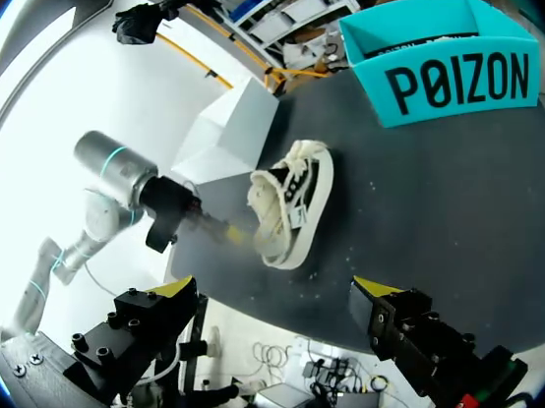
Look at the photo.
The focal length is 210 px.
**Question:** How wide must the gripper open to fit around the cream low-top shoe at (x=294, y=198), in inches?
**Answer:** about 5.6 in

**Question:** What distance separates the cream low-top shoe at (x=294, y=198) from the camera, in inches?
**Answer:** about 13.5 in

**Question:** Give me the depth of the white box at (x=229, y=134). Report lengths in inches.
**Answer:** about 20.5 in

